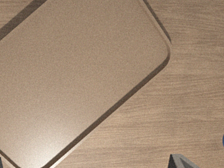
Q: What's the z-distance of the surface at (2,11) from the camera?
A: 33.4 centimeters
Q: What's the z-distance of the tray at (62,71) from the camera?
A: 36.6 centimeters
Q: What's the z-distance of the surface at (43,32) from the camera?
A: 35.0 centimeters
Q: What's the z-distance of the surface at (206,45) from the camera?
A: 42.6 centimeters
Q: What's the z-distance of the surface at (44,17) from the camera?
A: 34.7 centimeters
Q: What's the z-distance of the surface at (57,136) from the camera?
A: 38.0 centimeters
